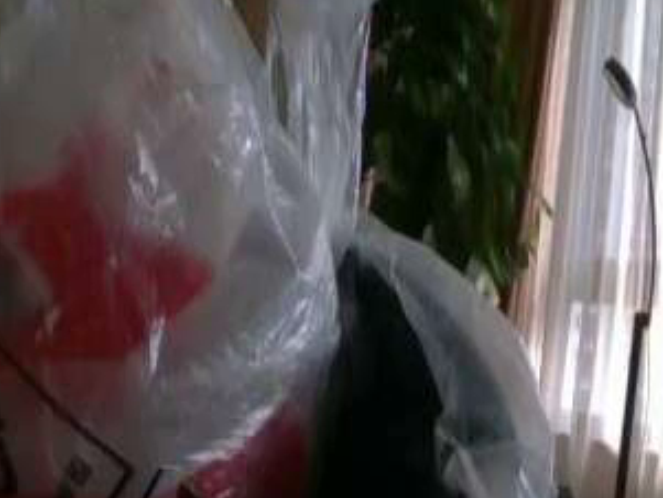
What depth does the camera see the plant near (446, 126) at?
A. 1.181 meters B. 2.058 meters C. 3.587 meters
B.
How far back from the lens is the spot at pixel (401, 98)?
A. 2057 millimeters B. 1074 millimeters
A.
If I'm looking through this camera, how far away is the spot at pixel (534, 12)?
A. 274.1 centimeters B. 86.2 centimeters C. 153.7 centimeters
A.
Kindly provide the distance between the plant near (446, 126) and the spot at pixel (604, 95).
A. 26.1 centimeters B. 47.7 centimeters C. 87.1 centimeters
C.
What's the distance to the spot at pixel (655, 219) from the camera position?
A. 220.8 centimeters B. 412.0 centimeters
A.
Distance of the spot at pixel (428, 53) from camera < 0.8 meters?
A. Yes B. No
B.
